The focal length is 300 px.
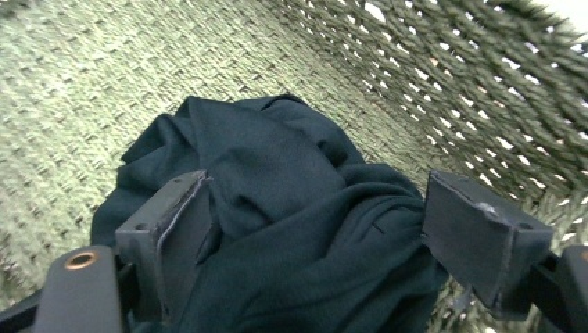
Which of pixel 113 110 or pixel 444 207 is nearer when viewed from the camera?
pixel 444 207

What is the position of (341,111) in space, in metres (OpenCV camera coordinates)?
(0.034, -0.040, 0.217)

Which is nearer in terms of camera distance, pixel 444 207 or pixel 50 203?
pixel 444 207

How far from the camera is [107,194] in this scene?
0.644ft

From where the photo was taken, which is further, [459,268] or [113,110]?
[113,110]

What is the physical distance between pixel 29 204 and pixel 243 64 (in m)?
0.17

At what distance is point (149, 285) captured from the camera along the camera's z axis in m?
0.07

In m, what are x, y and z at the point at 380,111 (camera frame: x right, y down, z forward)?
(0.063, -0.040, 0.218)

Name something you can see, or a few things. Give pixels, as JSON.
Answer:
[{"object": "dark cloth", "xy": [291, 208]}]

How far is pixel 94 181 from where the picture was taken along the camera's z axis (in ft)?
0.65

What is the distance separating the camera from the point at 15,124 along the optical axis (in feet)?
0.69

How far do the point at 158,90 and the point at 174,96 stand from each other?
13 millimetres

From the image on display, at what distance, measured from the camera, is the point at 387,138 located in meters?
0.21

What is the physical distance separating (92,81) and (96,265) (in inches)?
8.27

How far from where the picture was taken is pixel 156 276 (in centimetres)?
6.6

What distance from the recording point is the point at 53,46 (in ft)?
0.74

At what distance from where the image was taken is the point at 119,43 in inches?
9.01

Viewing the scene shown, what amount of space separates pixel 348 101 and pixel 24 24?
0.838 ft
